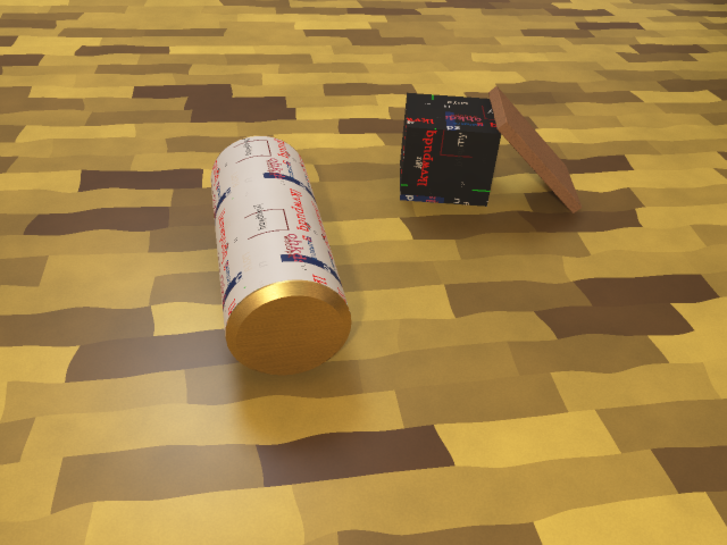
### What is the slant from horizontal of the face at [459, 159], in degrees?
approximately 90 degrees

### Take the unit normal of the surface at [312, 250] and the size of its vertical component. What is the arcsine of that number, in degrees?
approximately 59 degrees

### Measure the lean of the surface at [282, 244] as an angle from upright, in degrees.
approximately 89 degrees

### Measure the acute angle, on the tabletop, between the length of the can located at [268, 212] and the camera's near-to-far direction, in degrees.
approximately 15 degrees

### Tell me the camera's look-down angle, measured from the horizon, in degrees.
approximately 38 degrees

